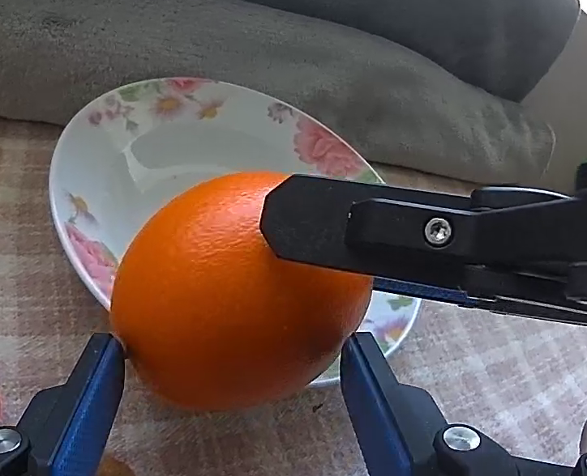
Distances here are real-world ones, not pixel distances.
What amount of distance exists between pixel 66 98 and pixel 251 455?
7.41 inches

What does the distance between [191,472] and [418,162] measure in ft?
0.94

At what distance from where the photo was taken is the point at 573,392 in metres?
0.29

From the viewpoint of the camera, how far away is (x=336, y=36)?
300 mm

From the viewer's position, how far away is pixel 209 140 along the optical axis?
10.39 inches

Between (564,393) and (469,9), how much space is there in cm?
28.7

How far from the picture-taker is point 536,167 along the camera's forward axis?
0.44 metres

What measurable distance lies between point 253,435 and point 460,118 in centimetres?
29.3

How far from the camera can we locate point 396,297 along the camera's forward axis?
23.1 centimetres

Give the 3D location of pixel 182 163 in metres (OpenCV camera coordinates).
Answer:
(-0.057, -0.038, 0.251)

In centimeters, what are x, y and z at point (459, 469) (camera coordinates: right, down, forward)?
(2.8, 3.8, 7.3)

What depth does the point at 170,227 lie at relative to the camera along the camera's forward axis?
0.11m

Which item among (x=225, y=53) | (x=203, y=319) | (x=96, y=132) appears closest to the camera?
(x=203, y=319)

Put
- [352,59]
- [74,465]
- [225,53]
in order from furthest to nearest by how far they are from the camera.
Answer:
1. [352,59]
2. [225,53]
3. [74,465]

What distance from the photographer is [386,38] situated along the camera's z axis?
33.9 centimetres

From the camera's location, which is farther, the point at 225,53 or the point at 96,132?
the point at 225,53

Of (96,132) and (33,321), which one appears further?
(96,132)

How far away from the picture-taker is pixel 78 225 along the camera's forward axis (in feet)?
0.57

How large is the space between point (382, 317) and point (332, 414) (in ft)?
0.16

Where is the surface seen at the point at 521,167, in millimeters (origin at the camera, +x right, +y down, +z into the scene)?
(214, -62, 429)

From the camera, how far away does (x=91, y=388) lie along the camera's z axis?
92mm

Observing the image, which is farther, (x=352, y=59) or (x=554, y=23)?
(x=554, y=23)

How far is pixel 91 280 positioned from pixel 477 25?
1.147 ft
